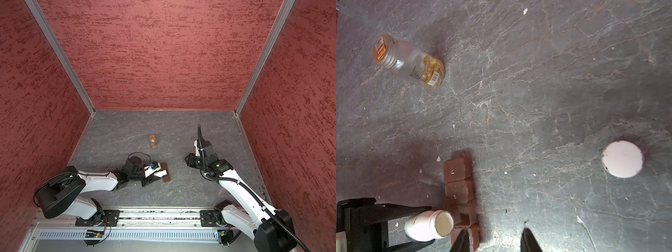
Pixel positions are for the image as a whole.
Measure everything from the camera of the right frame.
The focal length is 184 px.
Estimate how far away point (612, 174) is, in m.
0.17
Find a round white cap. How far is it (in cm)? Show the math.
Location: (622, 159)
Opposite edges: (619, 177), (625, 140)
Apparent size = √((625 − 619)² + (177 − 140)²) = 37 px
Actual size ≈ 3.2 cm
Distance from the camera = focal length × actual size / apparent size = 184 × 3.2 / 37 = 15.9 cm
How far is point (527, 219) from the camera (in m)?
0.22
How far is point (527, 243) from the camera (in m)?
0.08
